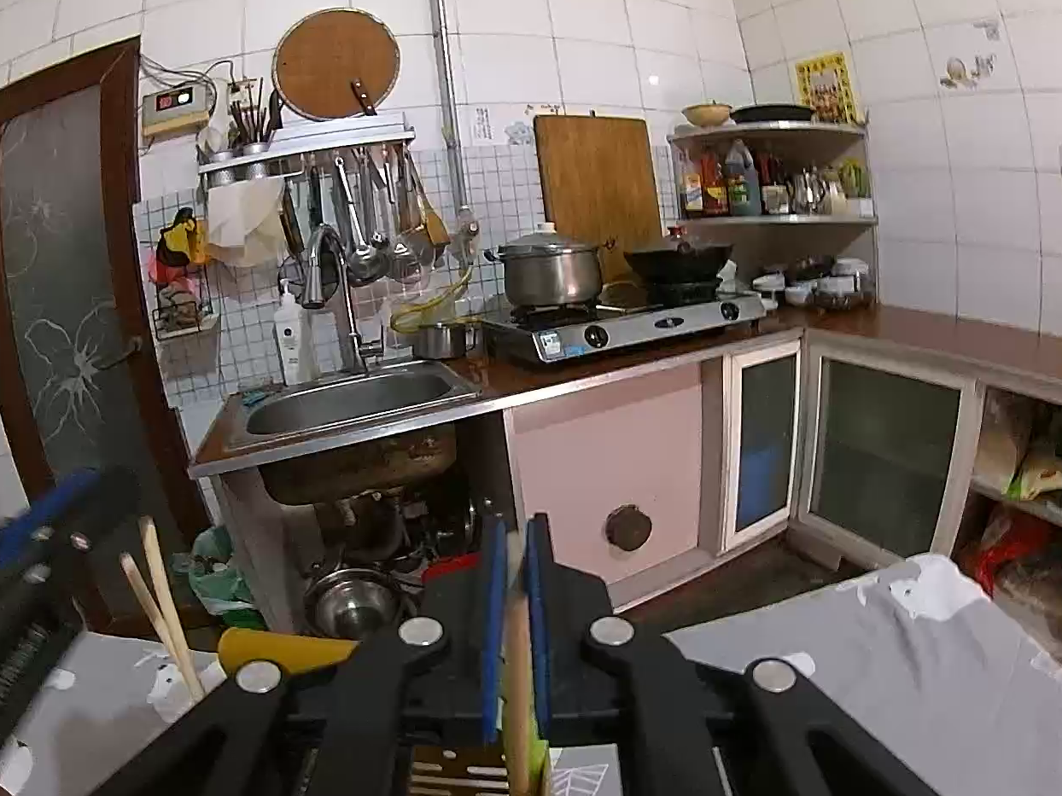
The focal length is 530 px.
> Check whether the pot located at (550, 269) measures more than 11 cm from side to side. True or false?
true
> How do the pot located at (550, 269) and the grey patterned cloth located at (910, 646) compare, which is closer to the camera?
The grey patterned cloth is the nearer one.
